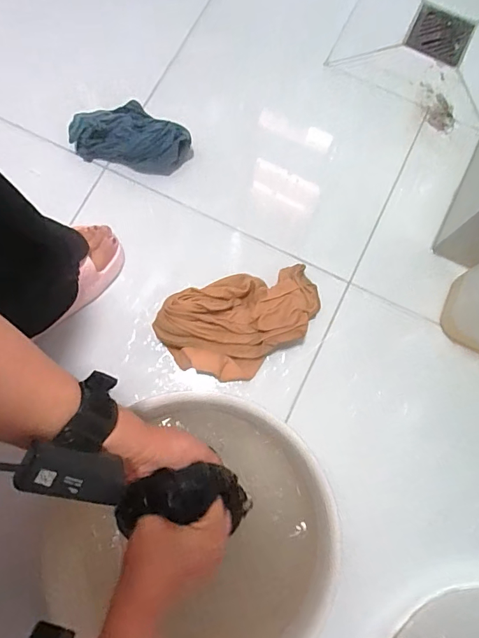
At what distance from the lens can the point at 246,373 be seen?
603 mm

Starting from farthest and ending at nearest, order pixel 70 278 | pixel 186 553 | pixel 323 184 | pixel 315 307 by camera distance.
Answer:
pixel 323 184, pixel 315 307, pixel 70 278, pixel 186 553

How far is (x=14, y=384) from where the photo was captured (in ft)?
0.959

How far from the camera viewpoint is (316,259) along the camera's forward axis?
650mm

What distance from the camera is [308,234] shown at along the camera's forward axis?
25.92 inches

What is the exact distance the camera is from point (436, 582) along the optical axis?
1.849 ft

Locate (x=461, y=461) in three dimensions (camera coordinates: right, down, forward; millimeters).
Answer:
(304, 196, 611)

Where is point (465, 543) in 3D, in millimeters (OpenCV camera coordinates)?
(293, 291, 578)

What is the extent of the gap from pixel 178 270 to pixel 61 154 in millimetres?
249

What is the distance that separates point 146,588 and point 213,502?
0.080 meters

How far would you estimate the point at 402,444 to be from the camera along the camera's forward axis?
2.049 feet

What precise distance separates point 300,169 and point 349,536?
540 mm

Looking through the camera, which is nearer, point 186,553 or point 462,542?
point 186,553

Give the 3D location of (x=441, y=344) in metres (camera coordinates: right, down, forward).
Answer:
(0.284, 0.036, 0.626)

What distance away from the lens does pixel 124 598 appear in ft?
1.057

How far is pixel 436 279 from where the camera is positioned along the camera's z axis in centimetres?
64.7

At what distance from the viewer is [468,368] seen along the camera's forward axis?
0.624m

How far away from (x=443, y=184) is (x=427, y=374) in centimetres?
29.1

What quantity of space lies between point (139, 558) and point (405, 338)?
451mm

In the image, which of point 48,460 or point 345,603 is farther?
point 345,603

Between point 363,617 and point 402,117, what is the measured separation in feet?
2.364

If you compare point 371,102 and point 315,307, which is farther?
point 371,102

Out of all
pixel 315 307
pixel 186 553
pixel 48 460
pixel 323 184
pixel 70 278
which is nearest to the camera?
pixel 48 460
